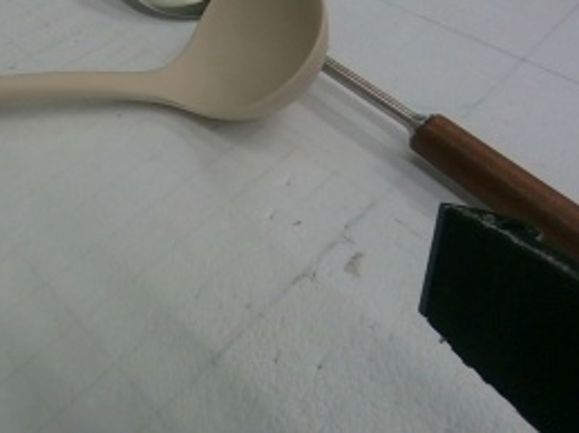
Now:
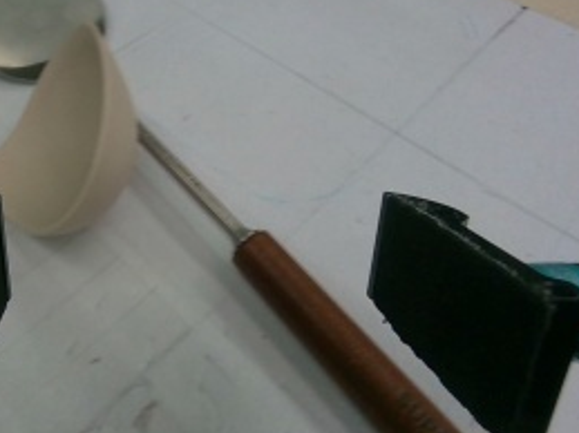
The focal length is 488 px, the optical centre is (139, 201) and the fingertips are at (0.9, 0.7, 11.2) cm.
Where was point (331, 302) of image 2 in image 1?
[513, 163]
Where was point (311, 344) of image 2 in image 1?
[498, 202]
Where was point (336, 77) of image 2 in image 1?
[457, 18]
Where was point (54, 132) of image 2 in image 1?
[238, 39]
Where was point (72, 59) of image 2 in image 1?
out of view
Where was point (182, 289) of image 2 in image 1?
[361, 171]
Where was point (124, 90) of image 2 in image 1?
out of view
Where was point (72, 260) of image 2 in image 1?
[256, 149]
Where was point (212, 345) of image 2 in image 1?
[399, 212]
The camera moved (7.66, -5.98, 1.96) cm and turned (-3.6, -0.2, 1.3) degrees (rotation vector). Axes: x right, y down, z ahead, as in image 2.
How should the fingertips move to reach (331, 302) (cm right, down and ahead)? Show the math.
Same point in image 1: (513, 163)
Lens distortion: small
Corrected for the turn = (513, 163) rotated by (3.6, 0.2, -1.3) degrees = (517, 123)
Shift in x = 517 − 331 = 186 px
Pixels from centre = 517 − 139 = 378 px
Depth = (focal length × move right − pixels from centre × move ahead) / shift = (488 × 7.66 − 378 × 1.96) / 186 = (3738.08 − 740.88) / 186 = 2997.2 / 186 = 16.1 cm
Right of the camera = (x − centre x) × depth / focal length = (331 − 139) × 16.1 / 488 = 6.3 cm
Down from the camera = (y − centre y) × depth / focal length = (302 − 201) × 16.1 / 488 = 3.3 cm
From the fingertips = (right, down, depth) − fingertips = (6.3, 3.3, 16.1) − (0.9, 0.7, 11.2) = (5.4, 2.6, 4.9) cm
Between the fingers? no
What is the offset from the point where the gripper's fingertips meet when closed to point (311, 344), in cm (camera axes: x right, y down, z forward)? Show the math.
Same point in image 1: (498, 202)
Lens distortion: small
Corrected for the turn = (498, 202) rotated by (3.6, 0.2, -1.3) degrees = (501, 163)
Shift in x = 501 − 311 = 190 px
Pixels from centre = 501 − 139 = 362 px
Depth = (focal length × move right − pixels from centre × move ahead) / shift = (488 × 7.66 − 362 × 1.96) / 190 = (3738.08 − 709.52) / 190 = 3028.56 / 190 = 15.9 cm
Right of the camera = (x − centre x) × depth / focal length = (311 − 139) × 15.9 / 488 = 5.6 cm
Down from the camera = (y − centre y) × depth / focal length = (344 − 201) × 15.9 / 488 = 4.7 cm
From the fingertips = (right, down, depth) − fingertips = (5.6, 4.7, 15.9) − (0.9, 0.7, 11.2) = (4.7, 4.0, 4.7) cm
Between the fingers? no
